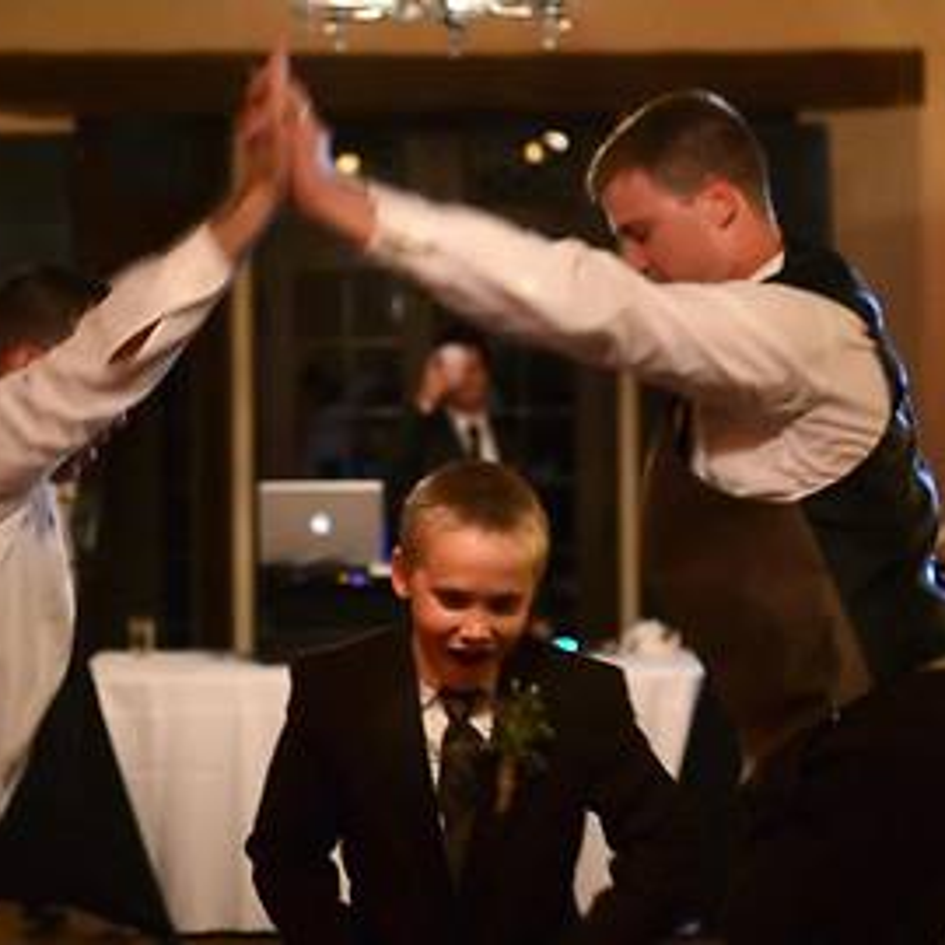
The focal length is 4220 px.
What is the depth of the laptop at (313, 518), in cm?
1029.0
